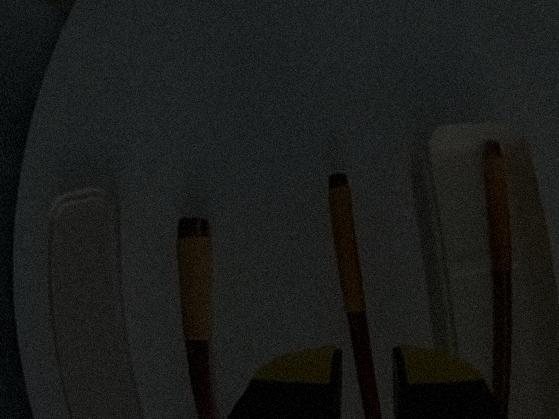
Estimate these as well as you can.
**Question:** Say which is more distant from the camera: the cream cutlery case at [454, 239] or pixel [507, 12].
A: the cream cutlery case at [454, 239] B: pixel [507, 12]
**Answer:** B

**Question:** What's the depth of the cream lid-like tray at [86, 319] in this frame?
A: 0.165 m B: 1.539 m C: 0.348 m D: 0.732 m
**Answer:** A

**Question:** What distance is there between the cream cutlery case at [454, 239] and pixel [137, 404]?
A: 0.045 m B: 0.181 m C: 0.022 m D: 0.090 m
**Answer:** B

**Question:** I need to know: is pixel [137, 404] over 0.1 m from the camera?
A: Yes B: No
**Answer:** A

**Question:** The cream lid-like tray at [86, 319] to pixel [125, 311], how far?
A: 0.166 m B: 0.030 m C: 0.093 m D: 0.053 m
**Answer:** B

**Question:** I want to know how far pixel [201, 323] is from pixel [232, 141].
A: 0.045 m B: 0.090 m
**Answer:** B

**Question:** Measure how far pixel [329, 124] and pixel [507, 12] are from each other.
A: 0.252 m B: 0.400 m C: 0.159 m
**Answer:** C

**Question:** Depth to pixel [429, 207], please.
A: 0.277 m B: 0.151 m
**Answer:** B

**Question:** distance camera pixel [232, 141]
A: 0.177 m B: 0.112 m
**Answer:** A

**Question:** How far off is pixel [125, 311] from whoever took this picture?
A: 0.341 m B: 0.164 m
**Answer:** B

